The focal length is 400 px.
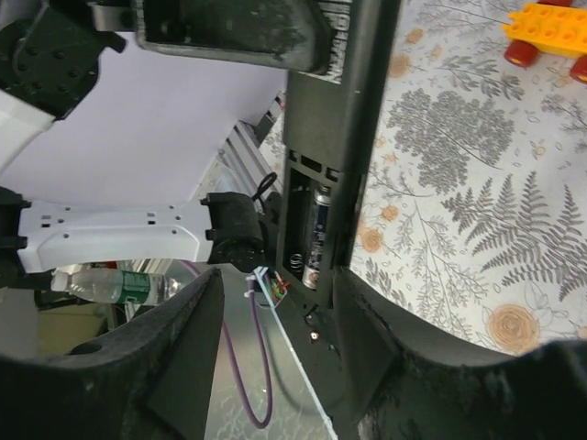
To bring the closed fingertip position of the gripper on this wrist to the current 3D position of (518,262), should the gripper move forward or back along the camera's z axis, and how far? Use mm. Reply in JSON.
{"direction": "forward", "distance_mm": 208}

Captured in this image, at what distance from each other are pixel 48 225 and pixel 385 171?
0.379m

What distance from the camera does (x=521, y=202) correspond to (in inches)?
14.37

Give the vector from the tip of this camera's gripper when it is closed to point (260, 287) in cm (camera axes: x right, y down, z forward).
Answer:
(-4.6, 8.4, 46.4)

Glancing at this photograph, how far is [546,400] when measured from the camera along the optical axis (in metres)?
0.036

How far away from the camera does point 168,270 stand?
862 millimetres

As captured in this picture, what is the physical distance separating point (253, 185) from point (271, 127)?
0.107 m

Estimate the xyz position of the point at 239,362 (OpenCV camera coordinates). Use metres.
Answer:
(-0.084, 0.222, 0.611)

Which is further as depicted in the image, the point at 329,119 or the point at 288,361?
the point at 288,361

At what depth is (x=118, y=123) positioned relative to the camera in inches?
26.29

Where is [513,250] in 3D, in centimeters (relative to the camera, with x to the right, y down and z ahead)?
(19.8, 2.8, 36.2)

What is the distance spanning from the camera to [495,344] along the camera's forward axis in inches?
14.06

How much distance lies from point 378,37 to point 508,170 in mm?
323

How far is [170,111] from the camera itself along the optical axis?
2.274 feet

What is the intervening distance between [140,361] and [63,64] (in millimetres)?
242

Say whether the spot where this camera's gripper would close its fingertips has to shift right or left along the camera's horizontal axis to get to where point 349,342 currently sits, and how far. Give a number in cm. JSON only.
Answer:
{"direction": "right", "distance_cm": 2.2}

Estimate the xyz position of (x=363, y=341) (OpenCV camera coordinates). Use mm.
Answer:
(17, 29, 95)

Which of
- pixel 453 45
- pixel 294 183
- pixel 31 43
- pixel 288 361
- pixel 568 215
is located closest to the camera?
pixel 294 183

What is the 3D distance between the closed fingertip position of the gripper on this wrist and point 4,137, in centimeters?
25.0

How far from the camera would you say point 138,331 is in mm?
84

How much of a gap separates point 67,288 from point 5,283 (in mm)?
314

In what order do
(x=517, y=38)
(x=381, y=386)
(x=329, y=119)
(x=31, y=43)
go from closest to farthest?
(x=381, y=386) → (x=329, y=119) → (x=31, y=43) → (x=517, y=38)

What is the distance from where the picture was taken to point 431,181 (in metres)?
0.435

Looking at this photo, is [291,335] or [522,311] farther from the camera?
[291,335]

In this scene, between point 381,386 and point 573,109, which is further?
point 573,109

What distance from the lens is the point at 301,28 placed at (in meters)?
0.117

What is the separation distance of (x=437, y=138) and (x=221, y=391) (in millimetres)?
496
